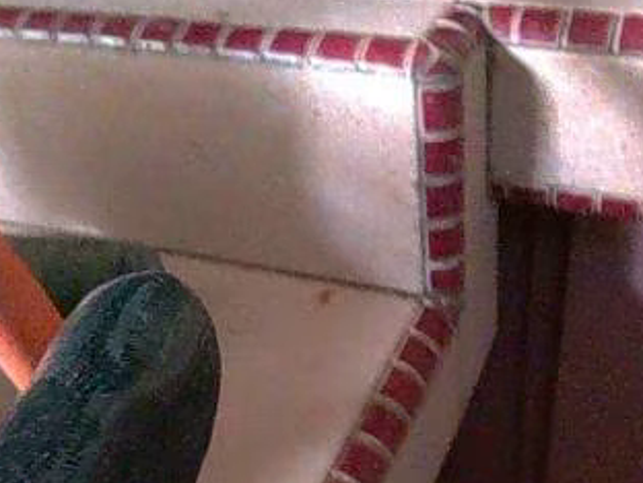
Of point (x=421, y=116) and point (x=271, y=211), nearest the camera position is point (x=421, y=116).
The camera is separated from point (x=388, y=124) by 323 mm.
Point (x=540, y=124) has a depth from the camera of 346 mm.
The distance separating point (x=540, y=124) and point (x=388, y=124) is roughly 70 mm.
